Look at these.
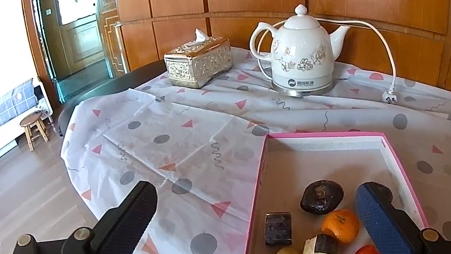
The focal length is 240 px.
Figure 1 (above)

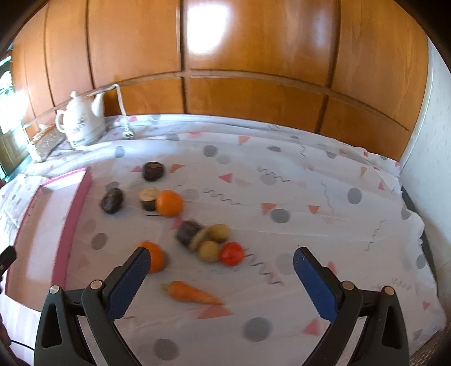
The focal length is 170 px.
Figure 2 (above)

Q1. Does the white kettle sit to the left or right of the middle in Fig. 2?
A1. left

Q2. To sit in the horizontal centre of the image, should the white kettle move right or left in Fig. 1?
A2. left

